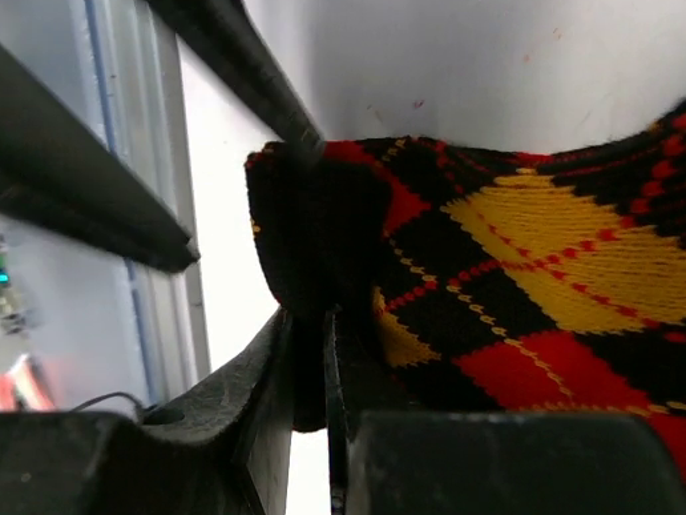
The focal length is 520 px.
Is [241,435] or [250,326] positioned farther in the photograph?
[250,326]

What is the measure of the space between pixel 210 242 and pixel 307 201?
111mm

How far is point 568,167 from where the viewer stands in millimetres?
97

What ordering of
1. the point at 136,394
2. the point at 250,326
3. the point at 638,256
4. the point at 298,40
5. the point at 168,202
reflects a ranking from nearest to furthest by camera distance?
the point at 638,256 → the point at 298,40 → the point at 250,326 → the point at 168,202 → the point at 136,394

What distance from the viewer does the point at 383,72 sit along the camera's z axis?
13.3 centimetres

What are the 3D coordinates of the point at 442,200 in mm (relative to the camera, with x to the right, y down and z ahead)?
(22, -13, 118)

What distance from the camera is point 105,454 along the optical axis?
36 millimetres

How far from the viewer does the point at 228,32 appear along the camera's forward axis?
0.074m

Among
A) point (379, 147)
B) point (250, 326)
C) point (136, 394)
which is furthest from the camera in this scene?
point (136, 394)

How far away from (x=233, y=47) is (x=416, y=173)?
2.24 inches

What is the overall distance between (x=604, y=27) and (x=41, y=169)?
99 millimetres

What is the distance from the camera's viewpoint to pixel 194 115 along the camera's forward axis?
212 millimetres

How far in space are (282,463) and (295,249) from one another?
0.166 ft

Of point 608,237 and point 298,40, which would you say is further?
point 298,40

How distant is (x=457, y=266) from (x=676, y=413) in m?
0.049

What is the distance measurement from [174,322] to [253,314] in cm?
8.4

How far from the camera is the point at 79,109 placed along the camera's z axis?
30.8 cm

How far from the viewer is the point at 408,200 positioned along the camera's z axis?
0.409 ft

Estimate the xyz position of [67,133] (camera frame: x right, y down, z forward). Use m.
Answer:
(-0.051, -0.023, 0.095)

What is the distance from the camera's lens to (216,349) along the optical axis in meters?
0.253

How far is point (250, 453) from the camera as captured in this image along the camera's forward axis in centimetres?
7.4

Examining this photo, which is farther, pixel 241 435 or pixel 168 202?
pixel 168 202

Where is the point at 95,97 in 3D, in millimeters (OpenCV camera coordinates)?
(-134, -86, 276)
